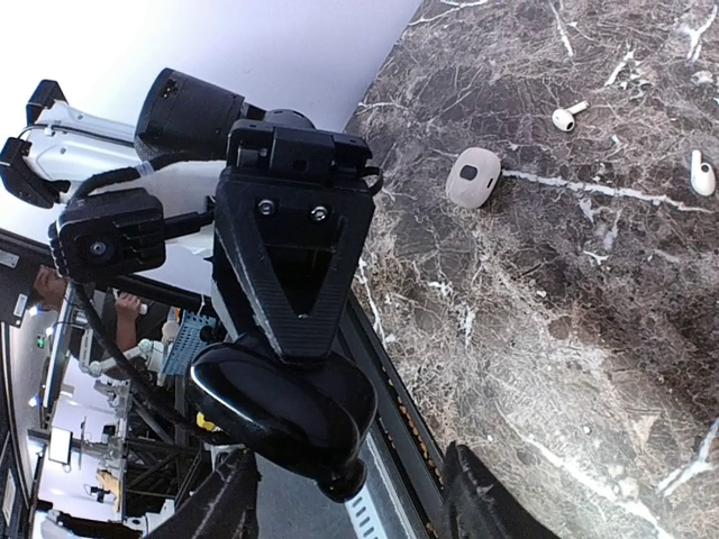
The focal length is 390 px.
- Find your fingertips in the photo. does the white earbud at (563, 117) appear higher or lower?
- higher
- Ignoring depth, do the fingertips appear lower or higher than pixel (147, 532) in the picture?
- higher
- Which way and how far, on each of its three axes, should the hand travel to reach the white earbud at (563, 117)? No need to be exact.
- 16 cm right, 9 cm up, 21 cm forward
